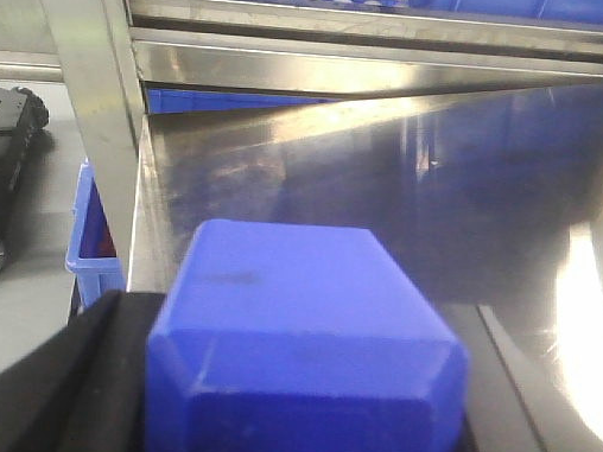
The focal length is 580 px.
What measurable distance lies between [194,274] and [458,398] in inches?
1.78

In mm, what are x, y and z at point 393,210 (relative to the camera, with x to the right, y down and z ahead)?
(73, -12, 466)

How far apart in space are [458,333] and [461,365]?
0.023m

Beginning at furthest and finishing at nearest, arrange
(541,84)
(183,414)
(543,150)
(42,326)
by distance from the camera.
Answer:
(42,326) > (541,84) > (543,150) > (183,414)

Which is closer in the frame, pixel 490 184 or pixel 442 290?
pixel 442 290

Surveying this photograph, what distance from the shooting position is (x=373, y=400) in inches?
2.79

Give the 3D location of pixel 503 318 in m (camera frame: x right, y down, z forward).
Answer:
(0.133, 0.061, 0.393)

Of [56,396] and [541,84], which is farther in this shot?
[541,84]

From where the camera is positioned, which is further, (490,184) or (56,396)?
(490,184)

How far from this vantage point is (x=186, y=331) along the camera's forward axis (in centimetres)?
7.5

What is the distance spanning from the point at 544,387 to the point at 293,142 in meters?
0.451

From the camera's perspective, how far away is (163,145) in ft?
1.697

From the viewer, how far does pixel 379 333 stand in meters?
0.079

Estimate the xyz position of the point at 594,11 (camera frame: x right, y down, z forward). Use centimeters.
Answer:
(31.9, -23.5, 65.0)

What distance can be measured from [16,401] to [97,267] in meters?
0.793

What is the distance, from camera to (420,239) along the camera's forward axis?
1.458 ft

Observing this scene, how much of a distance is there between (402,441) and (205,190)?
1.367 feet

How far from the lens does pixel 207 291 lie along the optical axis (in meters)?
0.090

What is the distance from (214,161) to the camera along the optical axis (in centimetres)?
50.2

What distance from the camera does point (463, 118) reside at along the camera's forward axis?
570mm

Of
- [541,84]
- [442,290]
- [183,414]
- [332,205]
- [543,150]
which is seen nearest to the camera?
[183,414]

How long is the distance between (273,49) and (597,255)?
0.324 metres

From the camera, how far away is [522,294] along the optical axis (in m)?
0.409
